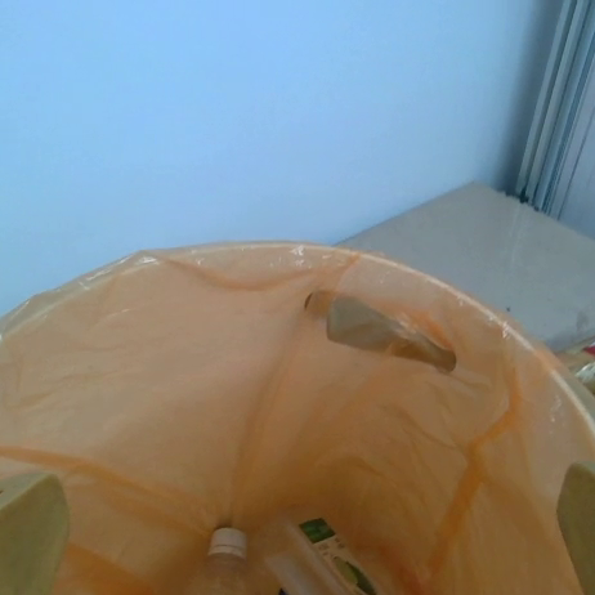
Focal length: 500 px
### Which way in the frame, right or left, does the bin at pixel (x=156, y=388) need to be nudged to align with the gripper?
Right

### If only the green-labelled bottle at pixel (x=341, y=567) can move, must it move right to line up with the gripper?
No

### To get the bin at pixel (x=156, y=388) to the green-labelled bottle at pixel (x=341, y=567), which way does it have to go in the frame: down or up?
Down

